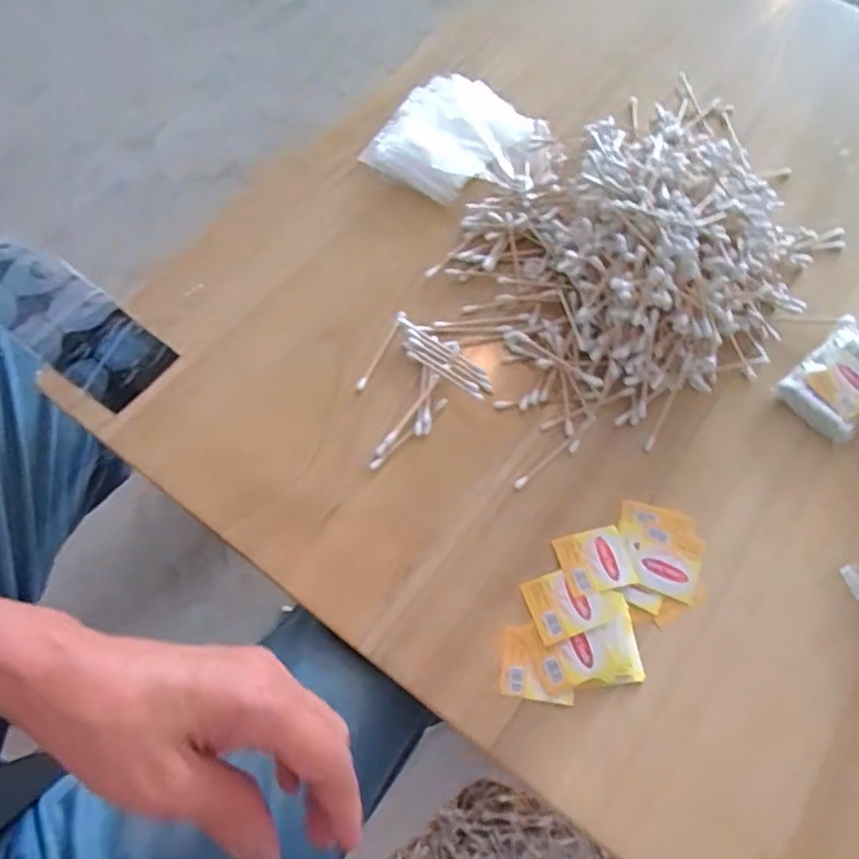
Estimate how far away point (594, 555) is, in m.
0.415
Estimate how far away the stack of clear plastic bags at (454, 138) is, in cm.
55.6
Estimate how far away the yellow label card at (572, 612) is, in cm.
40.5
